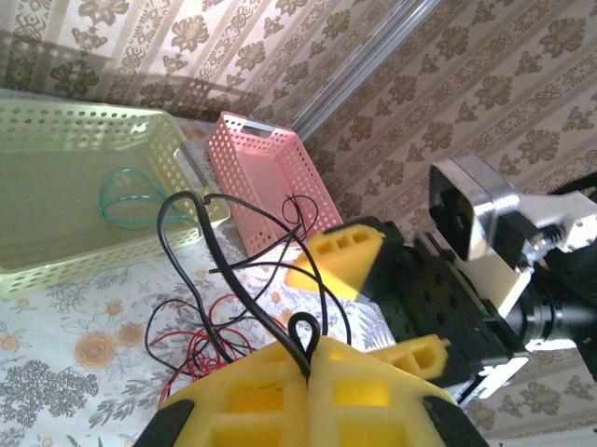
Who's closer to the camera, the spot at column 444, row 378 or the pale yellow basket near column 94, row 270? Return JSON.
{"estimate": "spot at column 444, row 378"}

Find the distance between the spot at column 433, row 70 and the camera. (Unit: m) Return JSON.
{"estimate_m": 0.794}

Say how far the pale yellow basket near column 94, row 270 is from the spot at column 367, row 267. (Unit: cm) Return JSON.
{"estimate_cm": 35.8}

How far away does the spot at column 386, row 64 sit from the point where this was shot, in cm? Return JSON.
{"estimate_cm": 85.8}

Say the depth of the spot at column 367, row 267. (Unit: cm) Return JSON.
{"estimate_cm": 23.4}

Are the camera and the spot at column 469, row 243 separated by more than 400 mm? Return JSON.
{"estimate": false}

